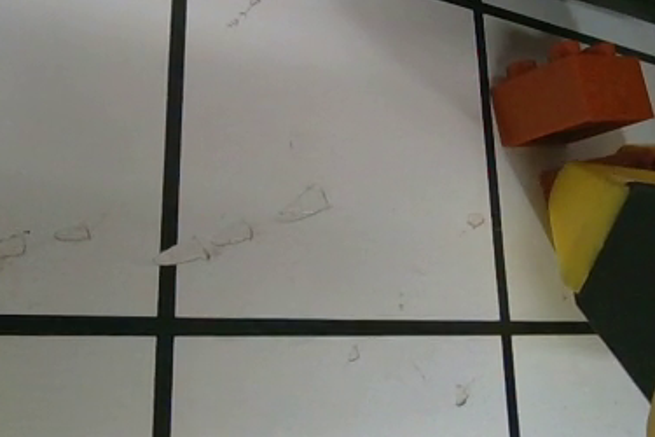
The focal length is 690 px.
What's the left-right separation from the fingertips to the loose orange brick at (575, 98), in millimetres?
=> 75 to the right
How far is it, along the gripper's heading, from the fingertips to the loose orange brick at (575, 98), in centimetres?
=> 10.8
